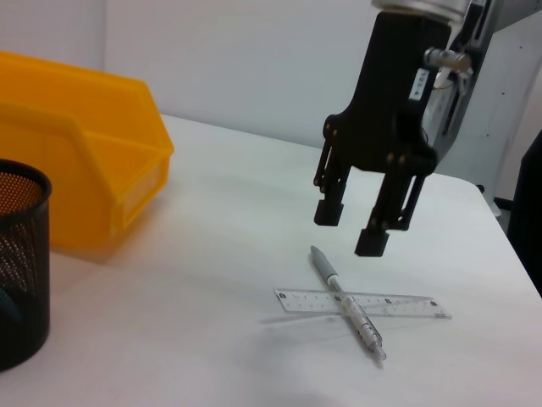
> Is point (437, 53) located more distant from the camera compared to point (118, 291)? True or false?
False
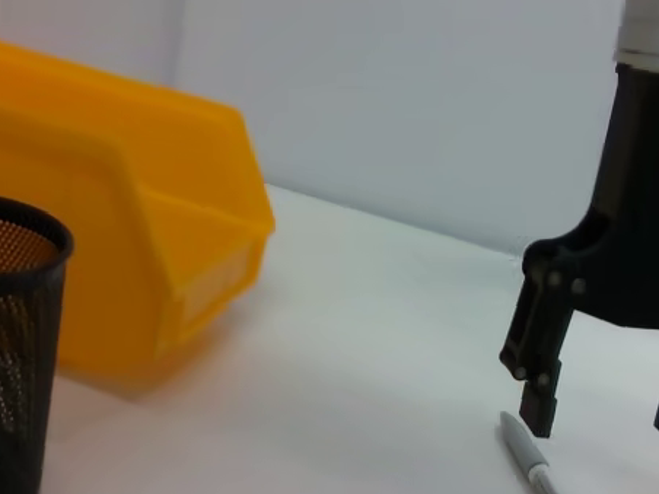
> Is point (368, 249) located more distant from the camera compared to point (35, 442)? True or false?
True
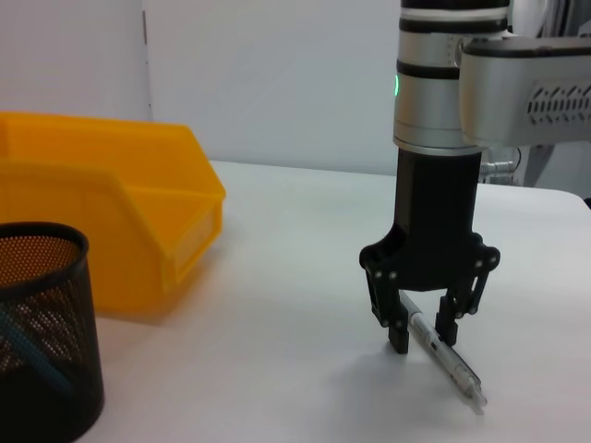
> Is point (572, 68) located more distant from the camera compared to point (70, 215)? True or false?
False
